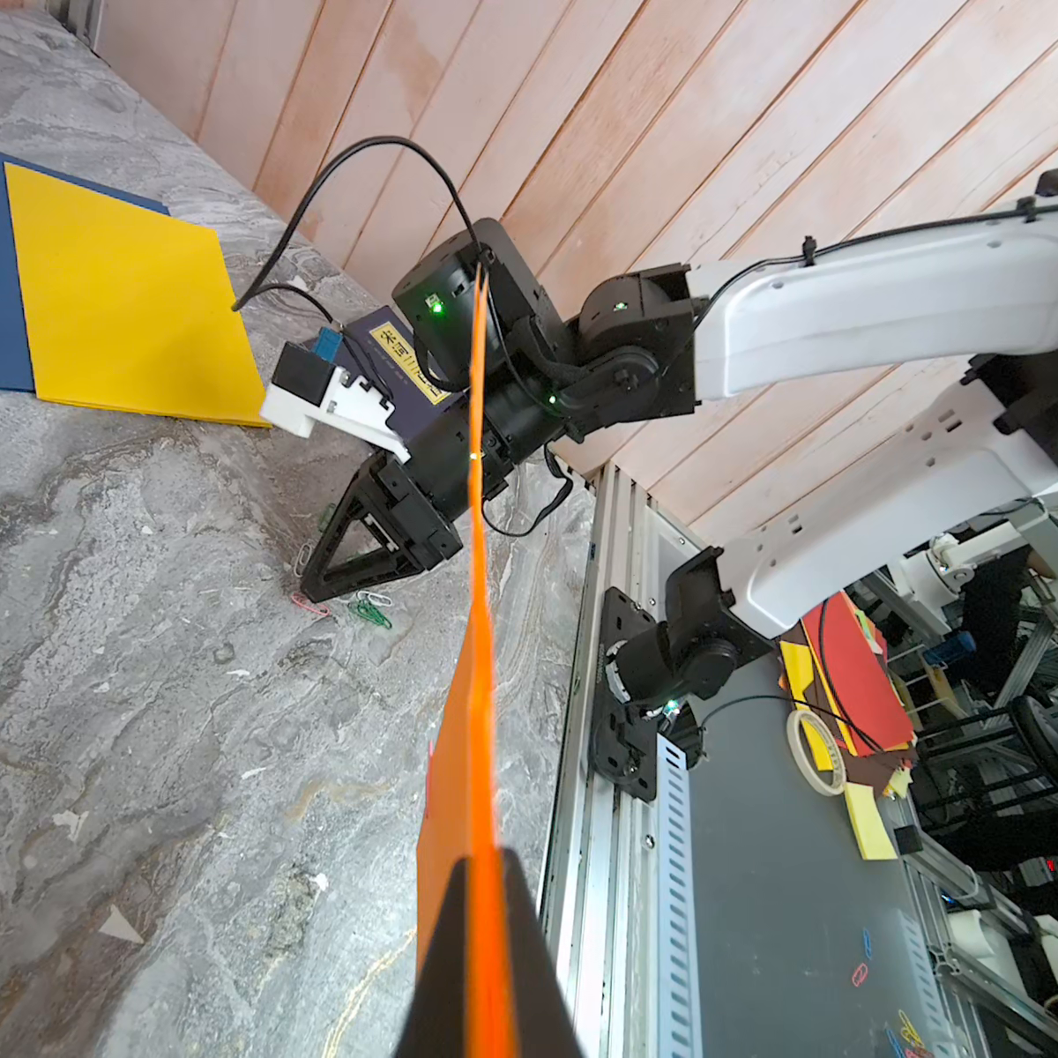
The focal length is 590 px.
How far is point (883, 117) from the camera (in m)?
0.518
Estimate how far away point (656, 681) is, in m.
0.504
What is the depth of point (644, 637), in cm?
52.2
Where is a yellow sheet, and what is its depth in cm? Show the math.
Position in the image: (133, 328)
Edges: (24, 310), (229, 282)
Size in the image = √((229 - 24)² + (310 - 282)²) = 207 px
True size ≈ 15.2 cm
Distance from the camera = focal length · true size / size in the image = 590 · 15.2 / 207 = 43.3 cm
